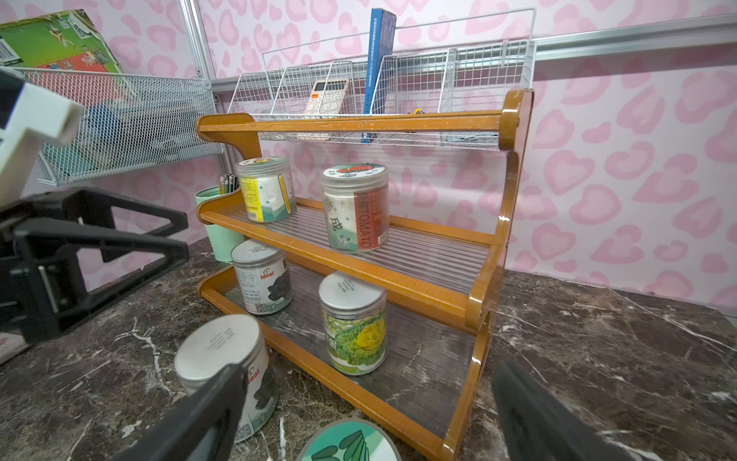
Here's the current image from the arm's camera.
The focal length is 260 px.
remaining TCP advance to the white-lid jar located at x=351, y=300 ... 7 in
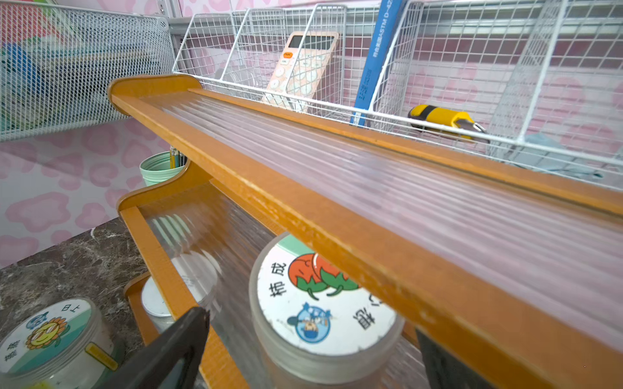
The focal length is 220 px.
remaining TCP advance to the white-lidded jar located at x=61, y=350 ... 3 in
